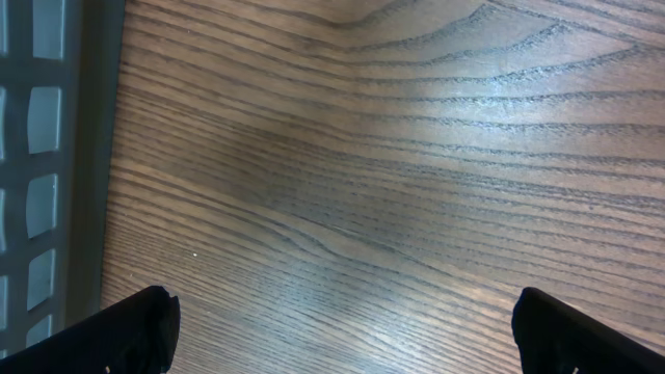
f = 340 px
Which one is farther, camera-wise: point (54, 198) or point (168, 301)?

Point (54, 198).

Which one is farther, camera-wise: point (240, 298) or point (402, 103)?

Point (240, 298).

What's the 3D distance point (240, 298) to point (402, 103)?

14.3 cm.

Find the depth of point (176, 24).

16.7 cm.

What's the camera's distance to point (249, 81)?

16.9 cm.

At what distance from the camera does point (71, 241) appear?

16.4 cm.

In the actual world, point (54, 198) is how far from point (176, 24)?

9.9 cm.

